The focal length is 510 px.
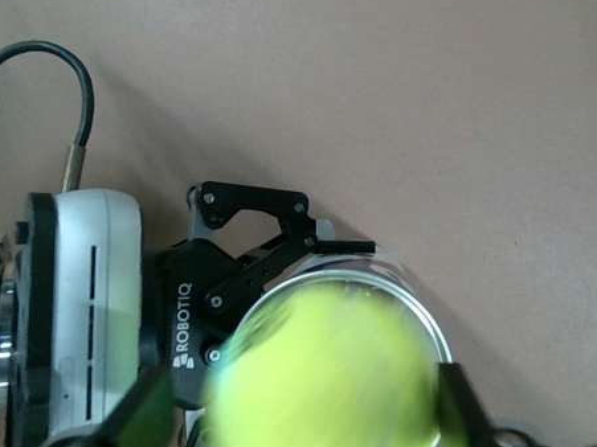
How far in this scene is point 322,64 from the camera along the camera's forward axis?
38.3 centimetres

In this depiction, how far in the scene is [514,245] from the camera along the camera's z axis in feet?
1.189

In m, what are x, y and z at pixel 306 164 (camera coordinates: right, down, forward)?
(0.007, -0.045, 0.389)

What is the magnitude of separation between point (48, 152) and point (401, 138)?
11.24 inches

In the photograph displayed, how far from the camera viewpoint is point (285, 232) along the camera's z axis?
0.918ft

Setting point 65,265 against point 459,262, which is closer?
point 65,265

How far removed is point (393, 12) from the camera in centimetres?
37.1

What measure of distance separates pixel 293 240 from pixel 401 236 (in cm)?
13.2

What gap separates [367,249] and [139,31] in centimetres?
26.7

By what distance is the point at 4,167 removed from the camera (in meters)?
0.437

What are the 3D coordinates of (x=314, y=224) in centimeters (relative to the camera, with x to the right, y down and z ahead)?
(0.9, 0.0, 27.9)

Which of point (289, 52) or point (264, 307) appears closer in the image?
point (264, 307)

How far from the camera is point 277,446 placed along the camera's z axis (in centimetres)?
15.3

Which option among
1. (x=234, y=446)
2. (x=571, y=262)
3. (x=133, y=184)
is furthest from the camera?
(x=133, y=184)

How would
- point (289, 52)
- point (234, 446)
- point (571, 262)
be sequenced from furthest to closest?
point (289, 52), point (571, 262), point (234, 446)

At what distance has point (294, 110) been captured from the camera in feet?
1.276

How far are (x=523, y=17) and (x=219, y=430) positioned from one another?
34.4 centimetres

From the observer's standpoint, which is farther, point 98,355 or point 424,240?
point 424,240

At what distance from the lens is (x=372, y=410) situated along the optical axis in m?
0.154

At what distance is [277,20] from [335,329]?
0.296 metres

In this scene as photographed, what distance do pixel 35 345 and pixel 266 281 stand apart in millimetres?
114

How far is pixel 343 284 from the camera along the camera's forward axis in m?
0.170

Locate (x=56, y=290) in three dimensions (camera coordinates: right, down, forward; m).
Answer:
(-0.077, 0.021, 0.171)
